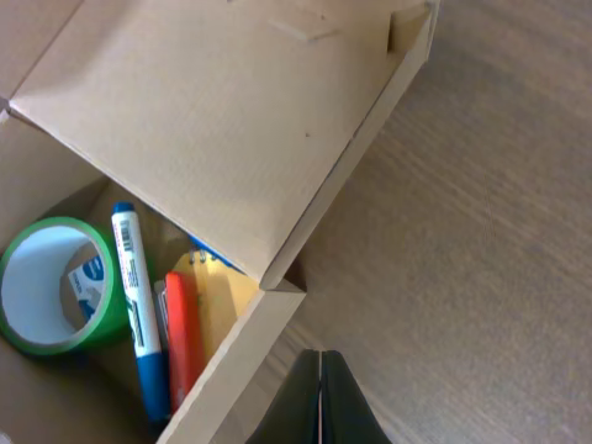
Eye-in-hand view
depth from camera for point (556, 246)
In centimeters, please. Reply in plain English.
Seen from the camera, point (556, 246) lies at a depth of 25.2 cm.
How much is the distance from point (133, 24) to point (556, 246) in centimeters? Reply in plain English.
Measured point to point, point (133, 24) and point (556, 246) are 29.5 cm apart.
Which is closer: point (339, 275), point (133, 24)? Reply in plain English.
Of the two, point (339, 275) and point (133, 24), the one nearest the camera is point (133, 24).
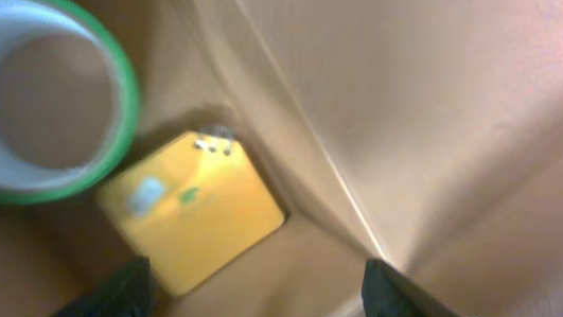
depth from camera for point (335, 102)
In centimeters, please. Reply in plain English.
Seen from the camera, point (335, 102) lies at a depth of 12.7 cm.
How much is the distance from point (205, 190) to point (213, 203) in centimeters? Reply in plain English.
Measured point to point, point (205, 190) and point (213, 203) are 0.9 cm apart.
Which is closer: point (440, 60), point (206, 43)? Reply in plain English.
Of the two, point (440, 60) and point (206, 43), the one nearest the camera is point (440, 60).
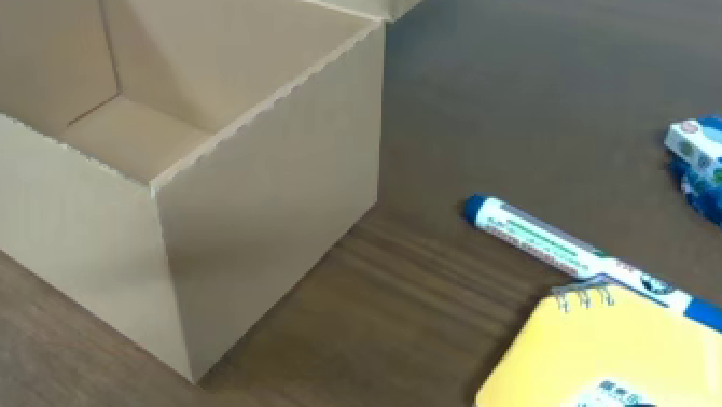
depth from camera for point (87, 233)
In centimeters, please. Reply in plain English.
Seen from the camera, point (87, 233) lies at a depth of 25.1 cm.
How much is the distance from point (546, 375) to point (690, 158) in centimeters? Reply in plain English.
Measured point to point, point (546, 375) and point (690, 158) are 16.6 cm apart.
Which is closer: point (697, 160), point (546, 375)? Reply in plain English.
Of the two, point (697, 160) and point (546, 375), the one nearest the camera is point (546, 375).
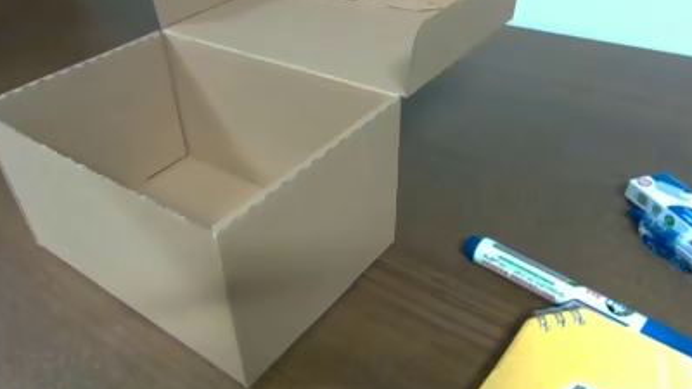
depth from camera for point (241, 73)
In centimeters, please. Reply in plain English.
Seen from the camera, point (241, 73) lies at a depth of 35.6 cm.
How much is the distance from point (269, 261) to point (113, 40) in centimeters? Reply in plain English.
Measured point to point, point (269, 261) and point (113, 40) are 51.0 cm apart.
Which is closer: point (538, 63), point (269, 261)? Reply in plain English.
Of the two, point (538, 63) and point (269, 261), the one nearest the camera is point (269, 261).
